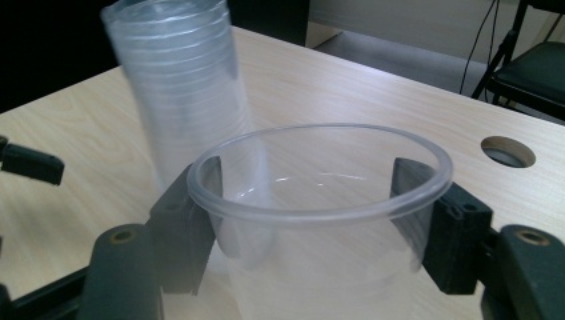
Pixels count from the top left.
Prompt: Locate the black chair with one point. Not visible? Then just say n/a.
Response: (533, 66)

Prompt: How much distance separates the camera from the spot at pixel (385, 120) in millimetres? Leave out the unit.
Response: 351

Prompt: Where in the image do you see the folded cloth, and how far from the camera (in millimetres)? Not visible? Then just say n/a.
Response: n/a

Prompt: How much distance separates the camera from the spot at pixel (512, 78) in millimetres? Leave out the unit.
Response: 828

